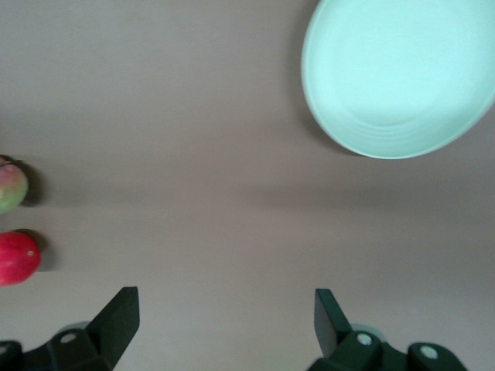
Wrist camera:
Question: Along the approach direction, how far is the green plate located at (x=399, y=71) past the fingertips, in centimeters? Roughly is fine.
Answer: 21 centimeters

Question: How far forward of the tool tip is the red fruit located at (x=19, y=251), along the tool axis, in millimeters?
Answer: 255 millimeters

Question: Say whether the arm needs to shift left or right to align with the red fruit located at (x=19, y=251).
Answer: left

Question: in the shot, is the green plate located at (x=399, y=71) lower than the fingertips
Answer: no

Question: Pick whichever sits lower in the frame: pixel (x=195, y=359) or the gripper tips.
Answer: pixel (x=195, y=359)

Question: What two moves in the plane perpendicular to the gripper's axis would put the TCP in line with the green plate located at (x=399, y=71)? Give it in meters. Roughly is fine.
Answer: 0.19 meters to the right and 0.17 meters up

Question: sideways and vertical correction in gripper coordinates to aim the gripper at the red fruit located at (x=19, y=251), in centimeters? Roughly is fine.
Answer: 31 centimeters to the left and 6 centimeters down

